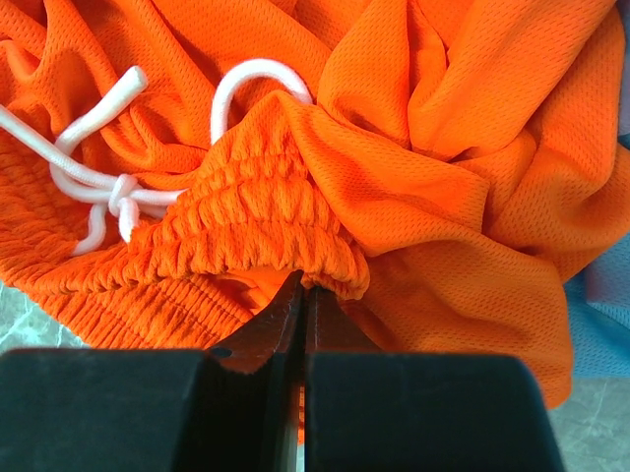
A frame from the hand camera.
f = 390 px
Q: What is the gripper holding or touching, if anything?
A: Its fingertips are at the gathered elastic edge of the orange fabric and appear to be pinching it.
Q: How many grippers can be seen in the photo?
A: Just one.
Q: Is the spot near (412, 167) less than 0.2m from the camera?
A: Yes
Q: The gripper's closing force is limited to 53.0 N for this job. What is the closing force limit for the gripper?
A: 53.0 N
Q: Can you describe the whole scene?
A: A crumpled orange garment with a gathered elastic waist and a white drawstring fills most of the view. Some blue fabric shows at the right, and a grey, marbled surface lies underneath. Dark gripper parts reach in from the bottom edge.
